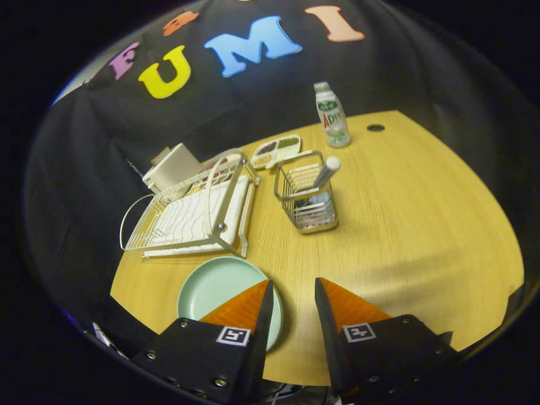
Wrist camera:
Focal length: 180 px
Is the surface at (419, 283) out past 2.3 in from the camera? yep
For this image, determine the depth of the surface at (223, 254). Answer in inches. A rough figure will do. 13 in
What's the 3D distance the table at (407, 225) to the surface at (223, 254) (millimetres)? 319 mm
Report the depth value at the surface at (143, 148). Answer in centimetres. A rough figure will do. 82 cm
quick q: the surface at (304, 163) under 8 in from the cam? nope
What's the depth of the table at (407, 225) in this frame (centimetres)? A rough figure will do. 21 cm
